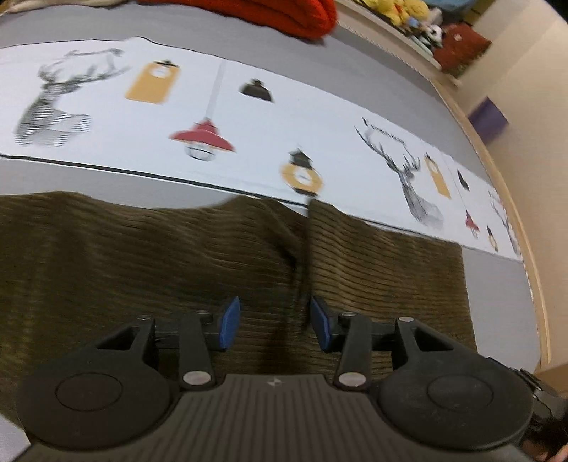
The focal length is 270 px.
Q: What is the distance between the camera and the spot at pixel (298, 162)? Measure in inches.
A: 13.9 inches
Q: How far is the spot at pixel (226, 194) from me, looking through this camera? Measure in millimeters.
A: 284 millimeters
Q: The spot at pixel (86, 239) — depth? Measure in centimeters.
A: 17.2 centimeters
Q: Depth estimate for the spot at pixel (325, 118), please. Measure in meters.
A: 0.438 meters
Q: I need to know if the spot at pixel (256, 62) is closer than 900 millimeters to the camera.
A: Yes
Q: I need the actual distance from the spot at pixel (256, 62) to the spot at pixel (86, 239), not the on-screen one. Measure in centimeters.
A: 46.7 centimeters
